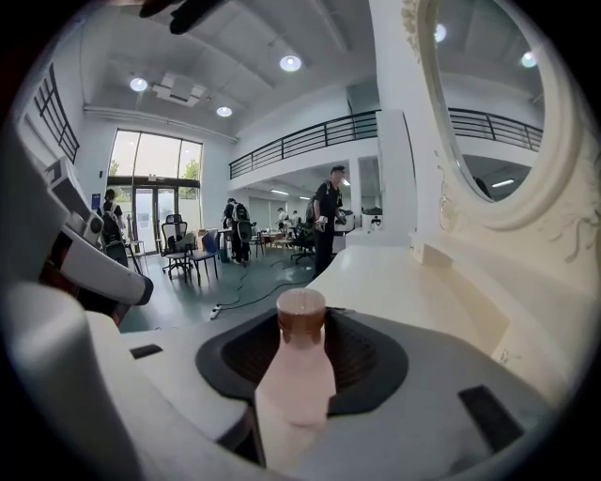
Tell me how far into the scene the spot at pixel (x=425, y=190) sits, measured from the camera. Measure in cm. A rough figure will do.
70 cm
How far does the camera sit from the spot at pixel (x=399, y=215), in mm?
1005 mm
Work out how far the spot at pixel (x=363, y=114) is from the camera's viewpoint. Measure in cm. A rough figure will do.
268 cm
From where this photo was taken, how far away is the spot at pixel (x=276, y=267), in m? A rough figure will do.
2.71 m
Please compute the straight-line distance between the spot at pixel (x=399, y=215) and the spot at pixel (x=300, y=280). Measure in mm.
1577 mm
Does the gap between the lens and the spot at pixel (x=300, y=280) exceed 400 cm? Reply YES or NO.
NO
